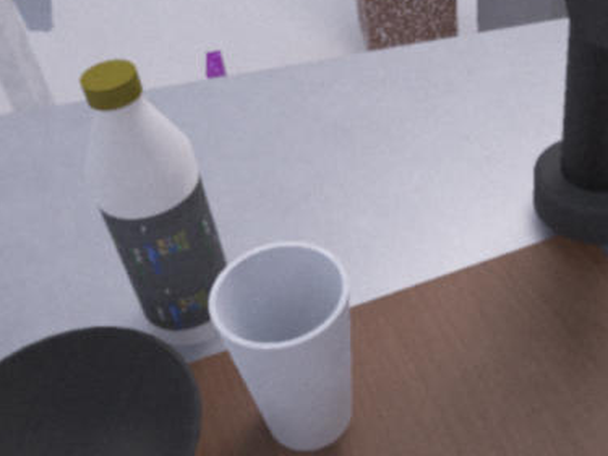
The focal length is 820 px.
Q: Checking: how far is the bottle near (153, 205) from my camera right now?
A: Roughly 470 millimeters.
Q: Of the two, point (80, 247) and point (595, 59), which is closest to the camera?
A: Point (595, 59).
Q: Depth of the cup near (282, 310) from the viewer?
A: Roughly 477 millimeters.
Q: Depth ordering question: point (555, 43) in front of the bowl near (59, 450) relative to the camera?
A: No.
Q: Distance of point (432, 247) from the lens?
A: Roughly 579 millimeters.
